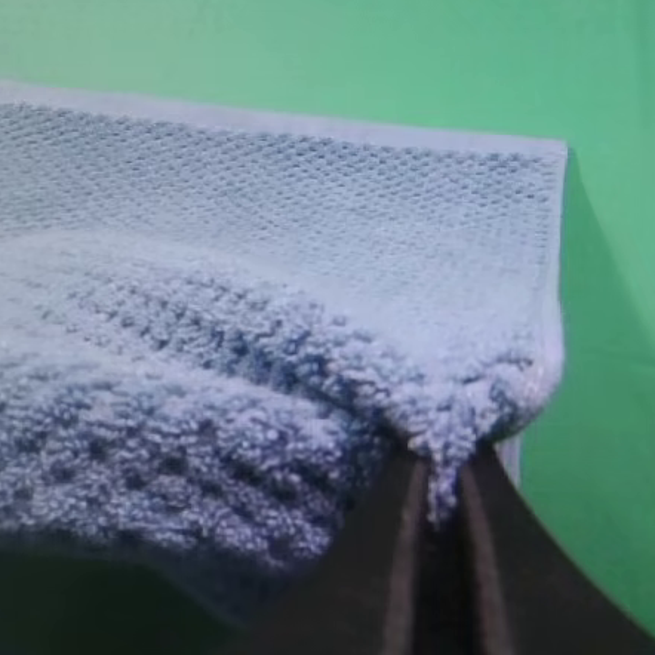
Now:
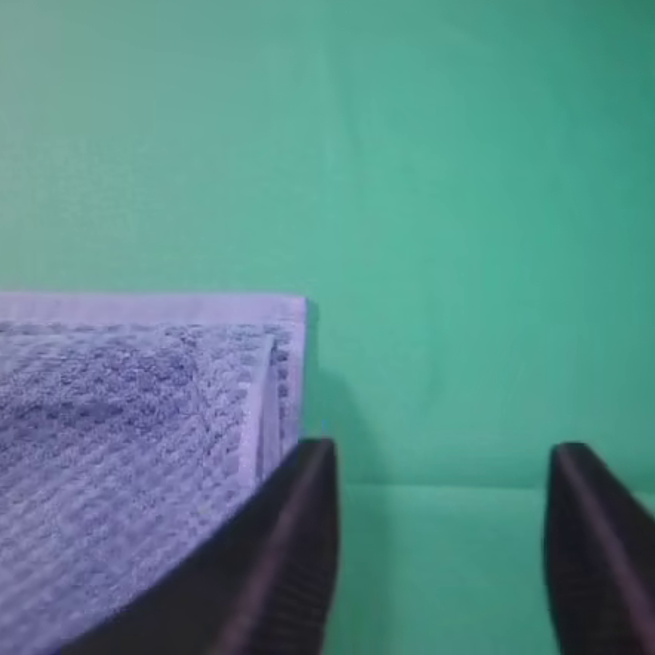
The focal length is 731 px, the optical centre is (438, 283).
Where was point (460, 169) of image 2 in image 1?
out of view
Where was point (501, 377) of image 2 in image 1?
out of view
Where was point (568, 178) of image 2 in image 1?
out of view
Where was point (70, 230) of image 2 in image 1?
[391, 111]
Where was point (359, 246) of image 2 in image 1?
[630, 147]
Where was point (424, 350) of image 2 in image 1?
out of view
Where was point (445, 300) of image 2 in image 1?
out of view
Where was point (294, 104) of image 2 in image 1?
[583, 25]
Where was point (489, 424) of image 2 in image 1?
out of view
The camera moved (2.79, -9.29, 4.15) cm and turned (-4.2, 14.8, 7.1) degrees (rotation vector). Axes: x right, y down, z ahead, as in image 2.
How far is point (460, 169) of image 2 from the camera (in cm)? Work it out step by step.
In image 1: out of view, so can't triangulate
Estimated depth ≈ 39.4 cm
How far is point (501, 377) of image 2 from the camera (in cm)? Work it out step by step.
In image 1: out of view, so can't triangulate
Estimated depth ≈ 36.6 cm
